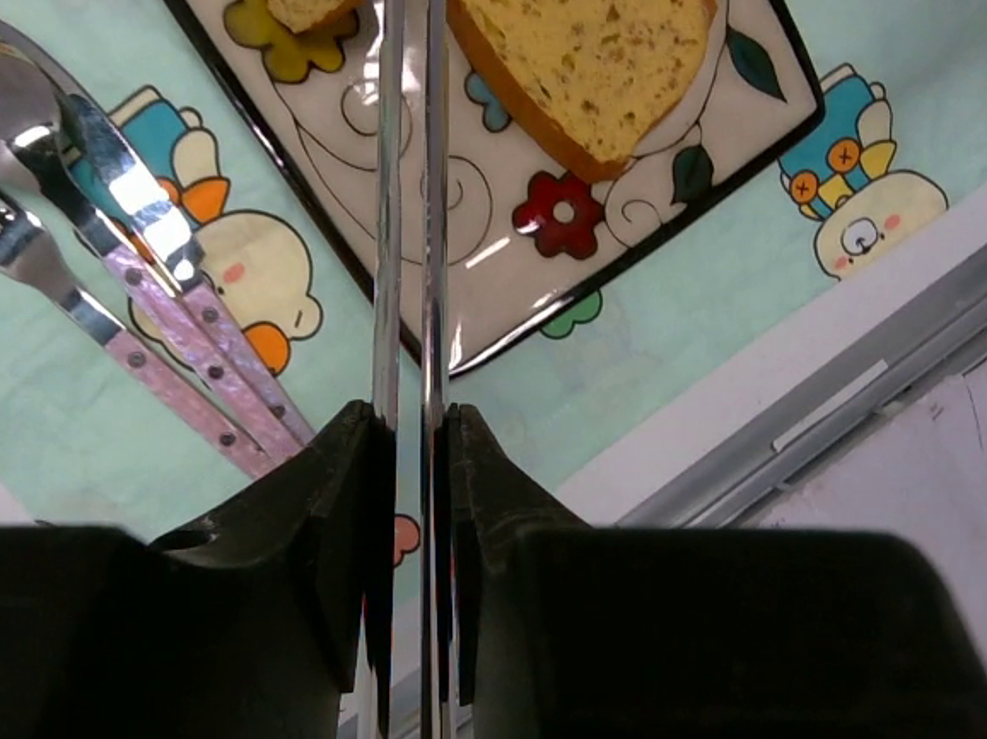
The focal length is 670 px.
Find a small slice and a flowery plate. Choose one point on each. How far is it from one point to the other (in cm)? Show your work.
Small slice: at (576, 21), depth ≈ 24.8 cm
Flowery plate: at (538, 236), depth ≈ 27.5 cm
Offset across the image ≈ 7.7 cm
Depth offset = 27.5 - 24.8 = 2.7 cm
Straight-line distance = √(offset across the image² + depth offset²) = √(7.7² + 2.7²) = 8.2 cm
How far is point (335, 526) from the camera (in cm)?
9.8
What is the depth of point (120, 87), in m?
0.25
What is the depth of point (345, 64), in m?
0.26
